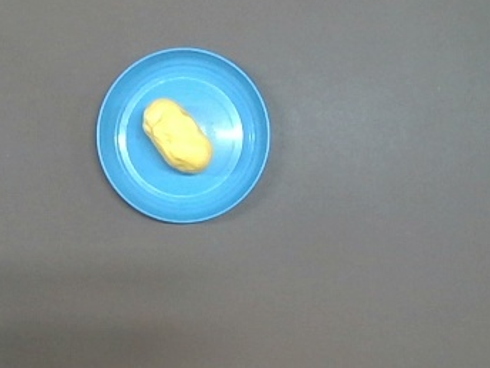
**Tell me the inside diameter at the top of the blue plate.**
18.2 centimetres

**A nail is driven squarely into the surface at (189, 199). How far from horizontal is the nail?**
74 degrees

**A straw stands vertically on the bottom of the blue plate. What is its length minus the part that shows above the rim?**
1.4 centimetres

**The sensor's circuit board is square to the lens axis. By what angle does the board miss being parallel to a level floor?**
3 degrees

